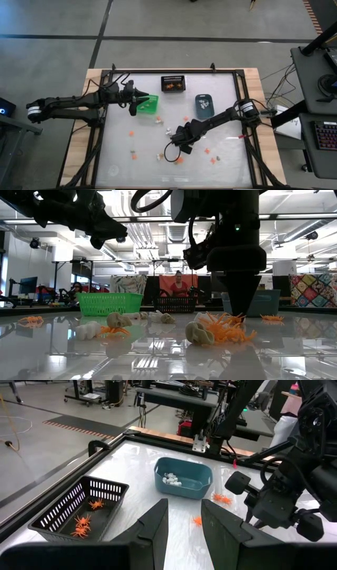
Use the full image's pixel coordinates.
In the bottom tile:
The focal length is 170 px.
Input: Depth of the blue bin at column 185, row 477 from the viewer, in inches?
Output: around 20.5 in
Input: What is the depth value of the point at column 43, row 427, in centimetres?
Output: around 262.7 cm
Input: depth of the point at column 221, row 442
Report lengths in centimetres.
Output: around 65.1 cm
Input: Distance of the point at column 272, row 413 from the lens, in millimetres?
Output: around 4517 mm
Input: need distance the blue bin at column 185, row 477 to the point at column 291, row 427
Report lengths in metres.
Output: around 3.209 m
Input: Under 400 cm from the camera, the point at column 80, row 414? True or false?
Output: true
